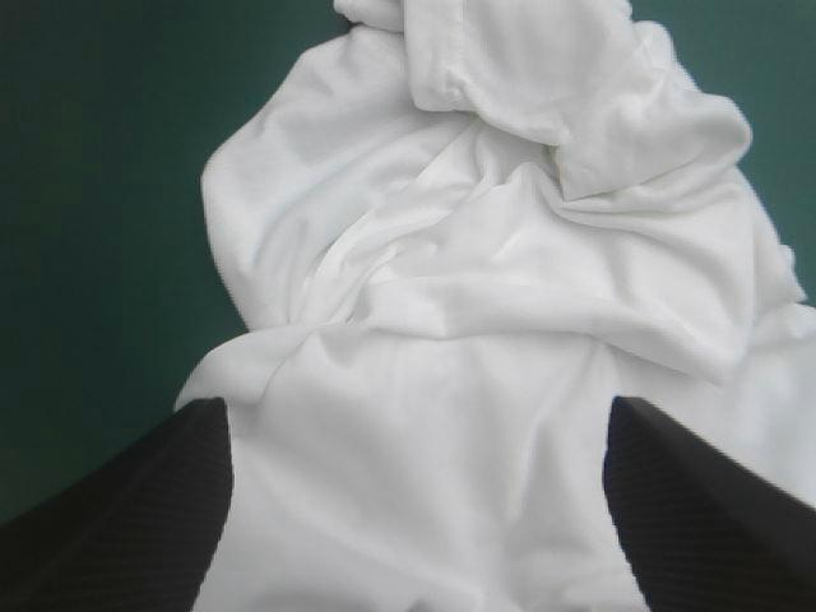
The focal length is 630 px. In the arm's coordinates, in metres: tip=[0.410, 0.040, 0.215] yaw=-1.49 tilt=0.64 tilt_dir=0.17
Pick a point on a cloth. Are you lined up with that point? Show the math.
Cloth: at (488, 226)
Where the gripper would land if lowered vertically: (427, 449)
Error right in the image ≈ 0.024 m
Error up in the image ≈ 0.089 m
Image right, in the arm's axes = (cos(yaw), sin(yaw)) = (cos(-1.49), sin(-1.49)) = (0.081, -0.997)
Image up, in the arm's axes = (-sin(yaw), cos(yaw)) = (0.997, 0.081)
Move = error right × image right + error up × image up = 0.024 × (0.081, -0.997) + 0.089 × (0.997, 0.081) = (0.091, -0.017) m
Goal = tip + move = (0.410, 0.040) + (0.091, -0.017) = (0.501, 0.023) m
Length of the move = √(0.091² + (-0.017)²) = 0.093 m
Lined up (within 0.02 m)? 0.093 ≥ 0.02, so no
